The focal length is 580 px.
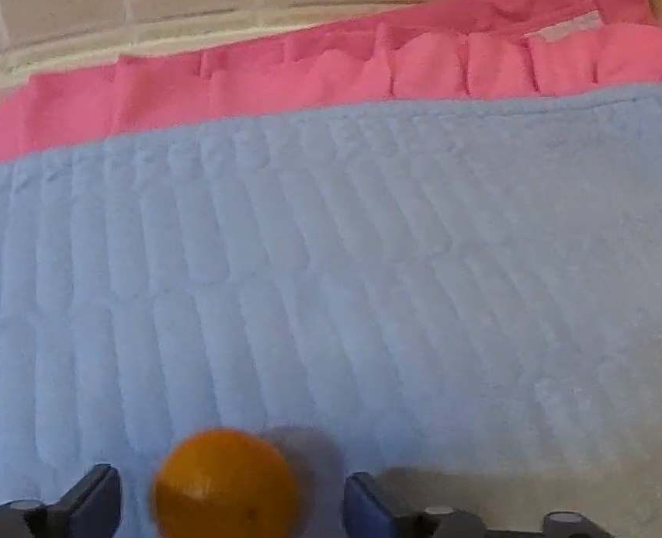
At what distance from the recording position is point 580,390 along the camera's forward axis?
0.666 feet

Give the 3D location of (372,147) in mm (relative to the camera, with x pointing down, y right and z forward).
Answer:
(-60, 21, 284)

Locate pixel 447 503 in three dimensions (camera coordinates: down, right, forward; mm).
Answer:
(73, 39, 172)

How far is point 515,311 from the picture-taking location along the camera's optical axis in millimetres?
224

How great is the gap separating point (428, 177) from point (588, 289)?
0.091 metres

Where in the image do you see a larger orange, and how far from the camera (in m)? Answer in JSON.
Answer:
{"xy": [225, 499], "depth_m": 0.141}

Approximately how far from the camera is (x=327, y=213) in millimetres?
251

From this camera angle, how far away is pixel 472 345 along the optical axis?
21.2 cm

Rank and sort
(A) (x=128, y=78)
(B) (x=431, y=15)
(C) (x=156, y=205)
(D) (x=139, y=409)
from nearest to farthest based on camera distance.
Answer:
(D) (x=139, y=409)
(C) (x=156, y=205)
(A) (x=128, y=78)
(B) (x=431, y=15)

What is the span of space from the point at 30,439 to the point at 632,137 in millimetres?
343

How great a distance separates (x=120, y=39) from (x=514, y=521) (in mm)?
315

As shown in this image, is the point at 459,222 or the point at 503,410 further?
the point at 459,222

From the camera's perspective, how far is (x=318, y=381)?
0.646 ft

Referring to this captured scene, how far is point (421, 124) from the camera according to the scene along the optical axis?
0.980ft

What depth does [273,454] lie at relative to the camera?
156 mm

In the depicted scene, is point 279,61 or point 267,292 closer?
point 267,292

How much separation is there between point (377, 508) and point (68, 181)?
220 mm

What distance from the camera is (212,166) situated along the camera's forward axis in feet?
0.875
